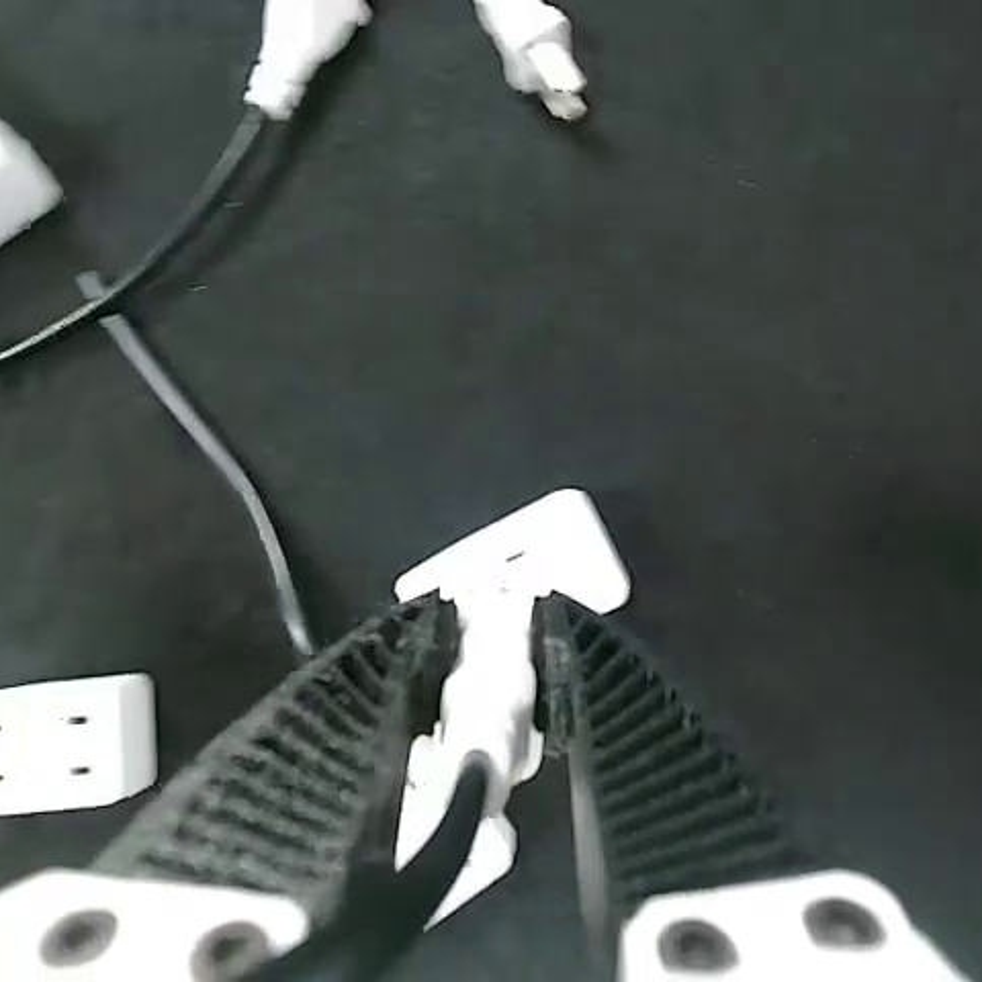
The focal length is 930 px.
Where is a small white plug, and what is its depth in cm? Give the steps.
Pixel: (528, 31)
Opposite edges: (504, 69), (569, 40)
Apparent span = √((569 − 504)² + (69 − 40)²) = 71 px
Actual span ≈ 1.8 cm
Depth = focal length × actual span / apparent span = 930 × 1.8 / 71 = 23.6 cm
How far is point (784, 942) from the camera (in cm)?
7.4
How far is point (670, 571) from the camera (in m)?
0.234
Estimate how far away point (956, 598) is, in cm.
22.9
